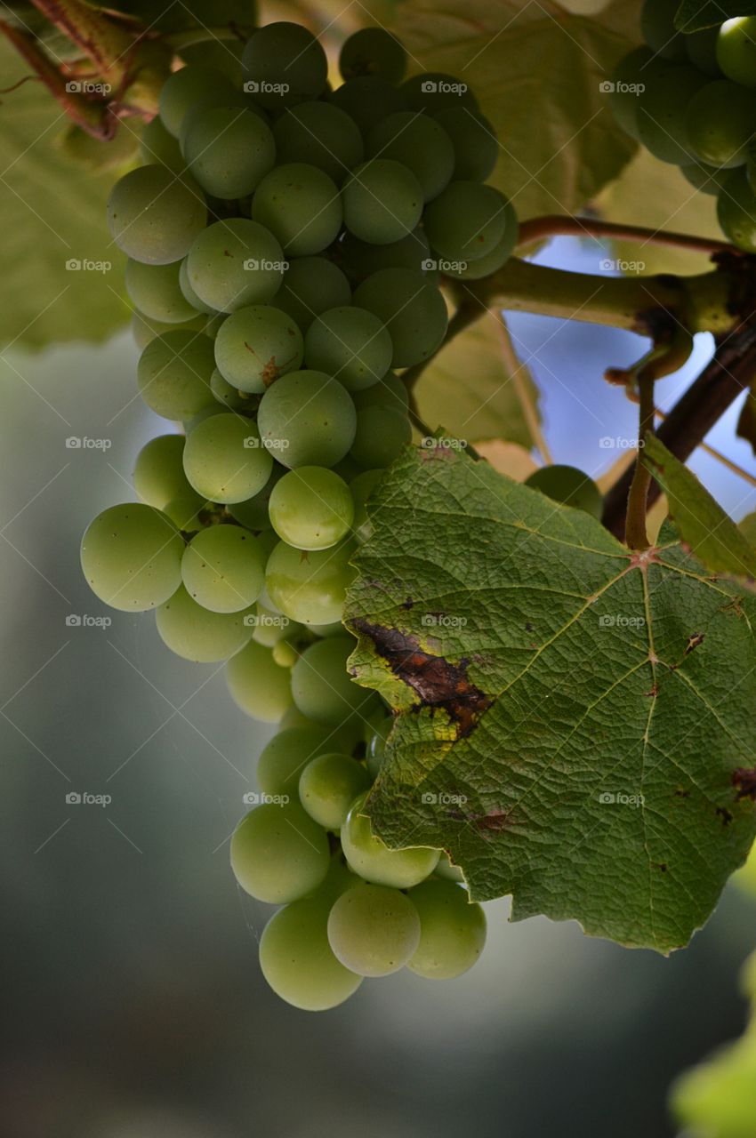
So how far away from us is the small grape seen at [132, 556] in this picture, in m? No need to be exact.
0.23m.

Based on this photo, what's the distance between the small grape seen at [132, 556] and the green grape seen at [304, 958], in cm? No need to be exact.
7cm.

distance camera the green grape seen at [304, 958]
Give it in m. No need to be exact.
0.23m.

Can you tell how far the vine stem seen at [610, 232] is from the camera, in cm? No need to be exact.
29cm.

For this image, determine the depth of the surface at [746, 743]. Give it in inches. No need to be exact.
9in.

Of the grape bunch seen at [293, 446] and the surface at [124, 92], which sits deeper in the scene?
The surface at [124, 92].

